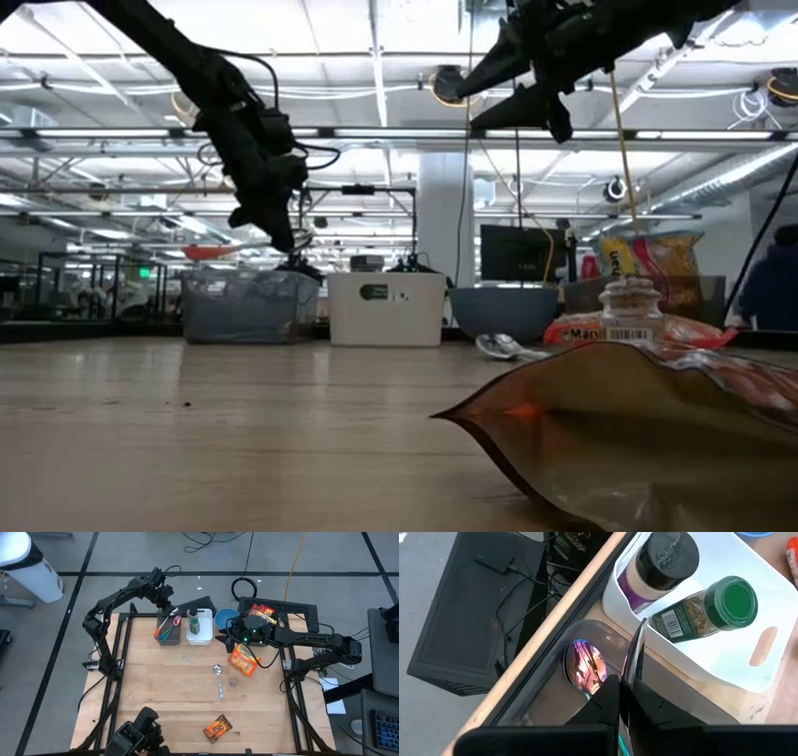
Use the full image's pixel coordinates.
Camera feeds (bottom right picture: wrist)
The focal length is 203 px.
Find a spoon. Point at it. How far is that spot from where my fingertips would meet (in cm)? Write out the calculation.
Where the fingertips would meet: at (618, 681), depth ≈ 11.0 cm
Spoon: at (586, 665), depth ≈ 21.6 cm
Ahead = object depth − fingertip depth = 21.6 − 11.0 = 10.6 cm
Right of the fingertips ≈ -2.4 cm
Down from the fingertips ≈ 0.1 cm
Total distance = √(ahead² + right² + down²) = √(10.6² + (-2.4)² + 0.1²) = 10.9 cm
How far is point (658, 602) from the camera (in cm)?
26.6
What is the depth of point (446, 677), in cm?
51.1
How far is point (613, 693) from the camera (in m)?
0.081
